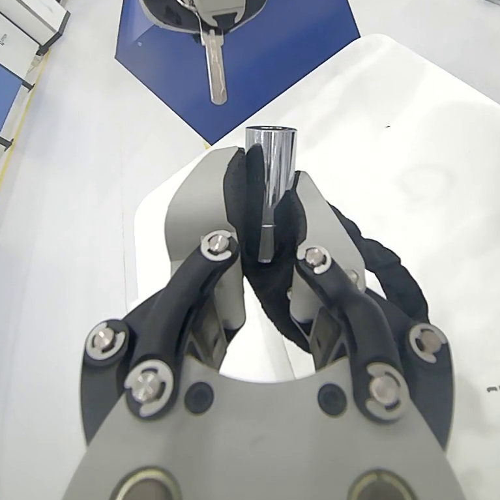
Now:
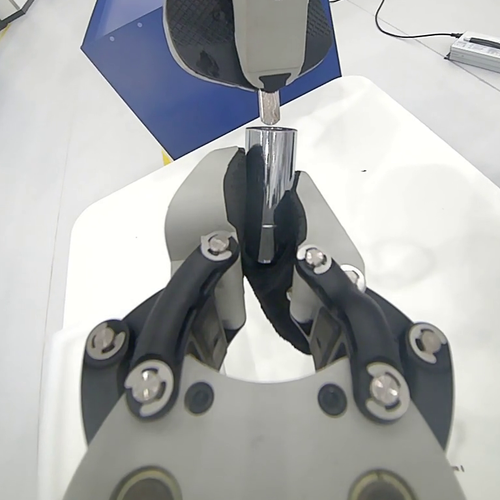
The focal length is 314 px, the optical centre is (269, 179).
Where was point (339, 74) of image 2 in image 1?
[358, 35]
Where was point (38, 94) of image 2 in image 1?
[87, 107]
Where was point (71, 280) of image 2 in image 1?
[139, 261]
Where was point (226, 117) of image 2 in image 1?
[251, 100]
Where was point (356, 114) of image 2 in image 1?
[375, 73]
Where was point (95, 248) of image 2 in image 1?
[155, 231]
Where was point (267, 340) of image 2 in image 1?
hidden
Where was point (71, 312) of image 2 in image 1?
[143, 286]
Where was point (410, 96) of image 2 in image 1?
[444, 45]
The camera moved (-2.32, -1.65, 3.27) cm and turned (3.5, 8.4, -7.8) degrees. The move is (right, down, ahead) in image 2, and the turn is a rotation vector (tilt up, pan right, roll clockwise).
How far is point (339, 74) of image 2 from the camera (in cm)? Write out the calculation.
In image 1: (358, 35)
Lens distortion: small
With the camera's turn undone = (358, 35) rotated by (-3.5, -8.4, 7.8) degrees = (325, 71)
Parallax in x = 325 − 339 = -14 px
Pixels from centre = 325 − 269 = 56 px
Depth = (focal length × move right − pixels from centre × move ahead) / parallax = (314 × (-2.32) − 56 × 3.27) / (-14) = (-728.48 − 183.12) / (-14) = -911.6 / (-14) = 65.1 cm
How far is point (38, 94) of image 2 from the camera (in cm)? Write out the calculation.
In image 1: (87, 107)
Lens distortion: too large to triangulate
Depth by eye ≈ 267.6 cm
